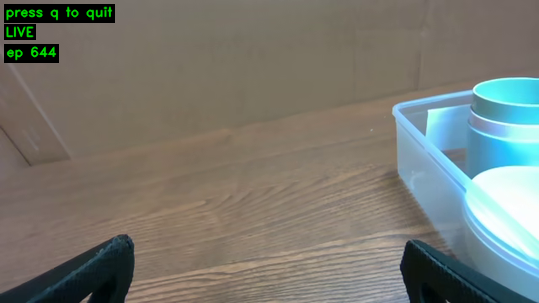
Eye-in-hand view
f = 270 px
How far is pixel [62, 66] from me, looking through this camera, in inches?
20.4 inches
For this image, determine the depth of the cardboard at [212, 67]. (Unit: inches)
21.6 inches
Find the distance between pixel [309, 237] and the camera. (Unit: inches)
12.2 inches
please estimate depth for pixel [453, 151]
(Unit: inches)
14.6 inches
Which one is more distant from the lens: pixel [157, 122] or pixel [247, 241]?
pixel [157, 122]
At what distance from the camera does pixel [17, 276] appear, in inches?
13.2 inches
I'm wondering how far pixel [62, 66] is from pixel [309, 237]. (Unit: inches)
21.8 inches
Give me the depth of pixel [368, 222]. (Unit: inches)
12.4 inches
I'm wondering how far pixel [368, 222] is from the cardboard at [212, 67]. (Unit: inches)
16.3 inches
